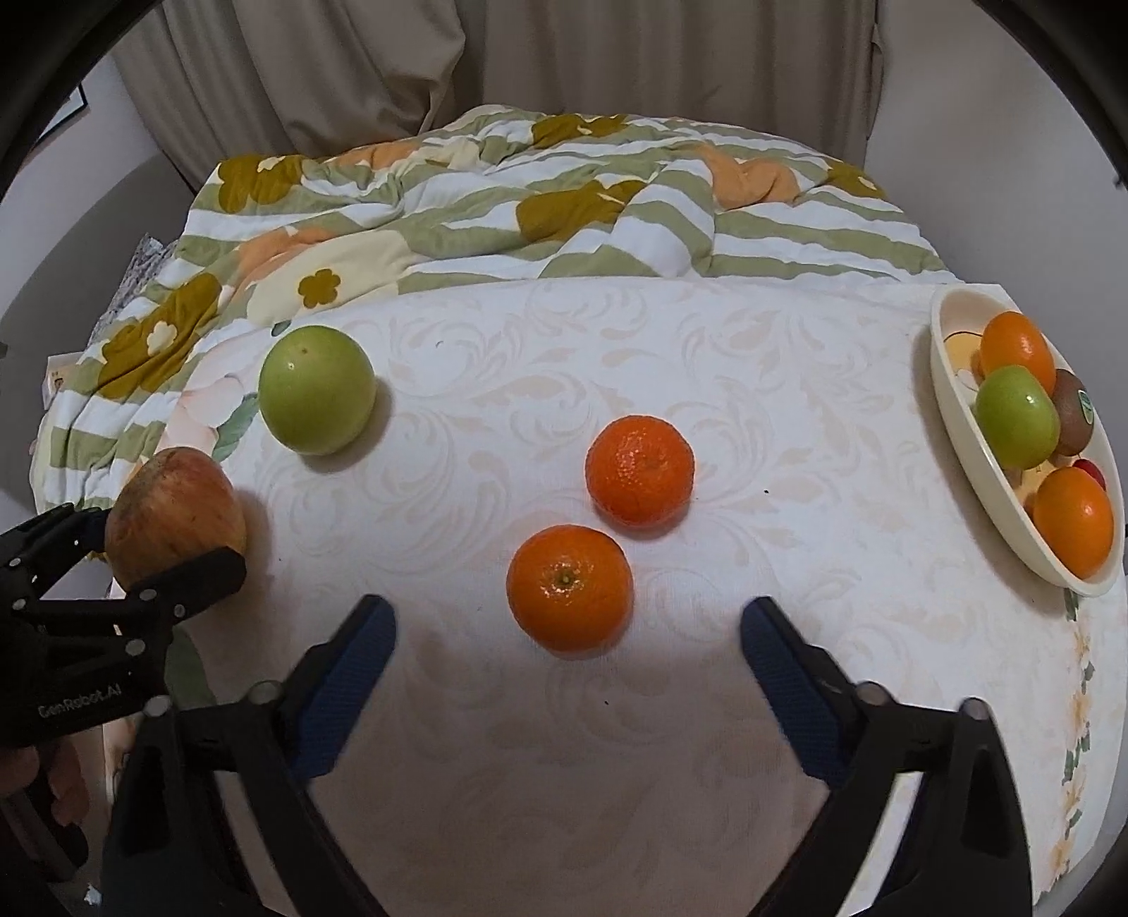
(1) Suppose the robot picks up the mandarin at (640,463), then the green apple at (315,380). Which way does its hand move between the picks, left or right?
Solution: left
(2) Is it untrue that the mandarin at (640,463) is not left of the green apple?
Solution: no
